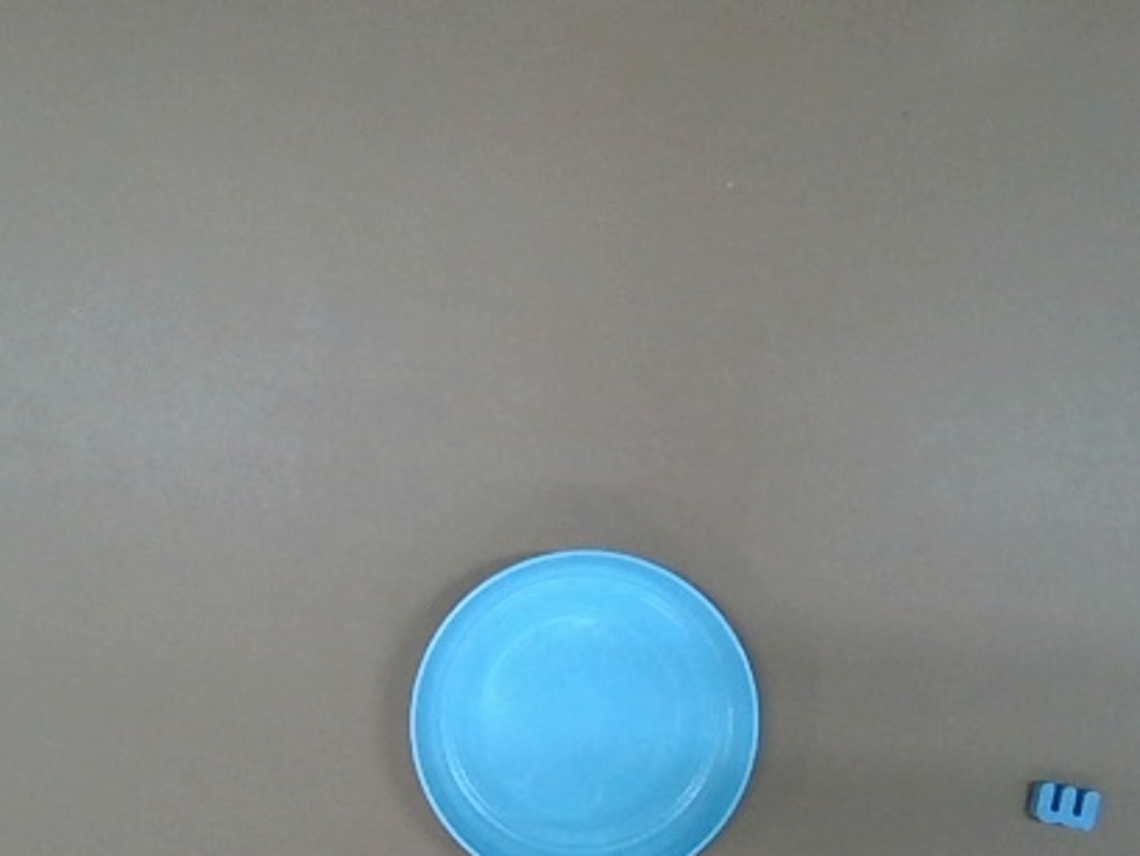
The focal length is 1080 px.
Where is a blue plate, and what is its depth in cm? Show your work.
Pixel: (586, 690)
Opposite edges: (411, 723), (756, 723)
Apparent span = 756 - 411 = 345 px
Physical span: about 19.9 cm
Distance = focal length * physical span / apparent span = 1080 * 19.9 / 345 = 62.3 cm
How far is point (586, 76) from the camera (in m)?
0.625
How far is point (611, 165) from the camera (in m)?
0.628
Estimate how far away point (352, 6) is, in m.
0.620
